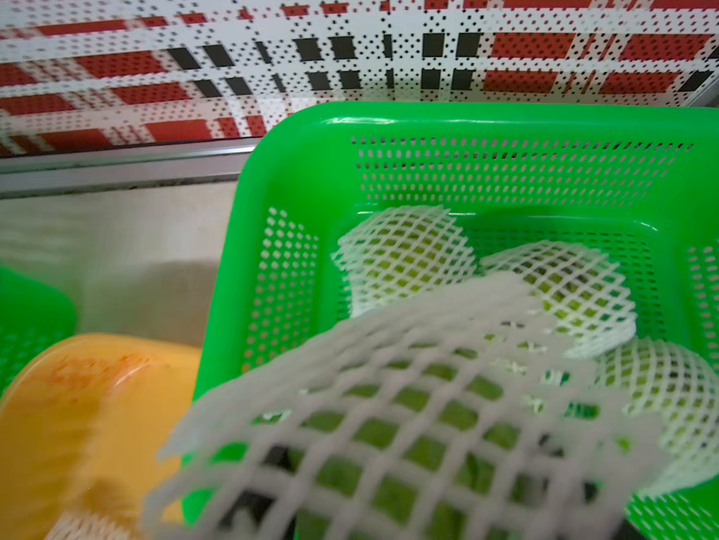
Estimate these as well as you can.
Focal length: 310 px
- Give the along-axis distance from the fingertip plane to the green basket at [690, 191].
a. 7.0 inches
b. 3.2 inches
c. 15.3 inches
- a
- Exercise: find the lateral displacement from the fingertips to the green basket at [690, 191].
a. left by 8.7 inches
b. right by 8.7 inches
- b
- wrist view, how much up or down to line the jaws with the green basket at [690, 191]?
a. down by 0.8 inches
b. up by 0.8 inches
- b
